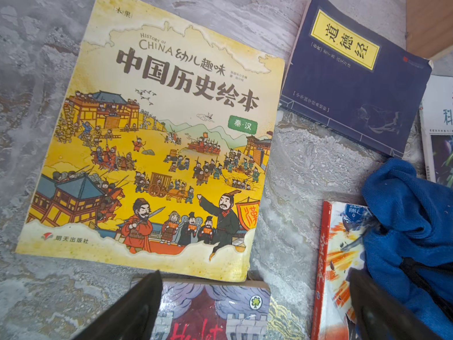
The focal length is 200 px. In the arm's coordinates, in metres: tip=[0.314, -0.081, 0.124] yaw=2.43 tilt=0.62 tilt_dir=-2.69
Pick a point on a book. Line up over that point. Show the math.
Book: at (147, 196)
Spot straight below the gripper: (228, 235)
Error right in the picture: about -0.075 m
Error up in the picture: about 0.037 m
Picture right, in the arm's axes = (cos(yaw), sin(yaw)) = (cos(2.43), sin(2.43)) = (-0.757, 0.653)
Picture up, in the arm's axes = (-sin(yaw), cos(yaw)) = (-0.653, -0.757)
Move = error right * picture right + error up * picture up = -0.075 * (-0.757, 0.653) + 0.037 * (-0.653, -0.757) = (0.033, -0.077) m
Goal = tip + move = (0.314, -0.081) + (0.033, -0.077) = (0.347, -0.158) m
Distance to move = sqrt(0.033^2 + (-0.077)^2) = 0.084 m
Lined up before moving (within 0.02 m)? 0.084 >= 0.02, so no
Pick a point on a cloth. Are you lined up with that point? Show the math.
Cloth: at (414, 206)
Spot straight below the gripper: (228, 235)
Error right in the picture: about 0.202 m
Error up in the picture: about 0.023 m
Picture right, in the arm's axes = (cos(yaw), sin(yaw)) = (cos(2.43), sin(2.43)) = (-0.757, 0.653)
Picture up, in the arm's axes = (-sin(yaw), cos(yaw)) = (-0.653, -0.757)
Move = error right * picture right + error up * picture up = 0.202 * (-0.757, 0.653) + 0.023 * (-0.653, -0.757) = (-0.168, 0.114) m
Goal = tip + move = (0.314, -0.081) + (-0.168, 0.114) = (0.146, 0.033) m
Distance to move = sqrt((-0.168)^2 + 0.114^2) = 0.203 m
Lined up (within 0.02 m)? 0.203 >= 0.02, so no
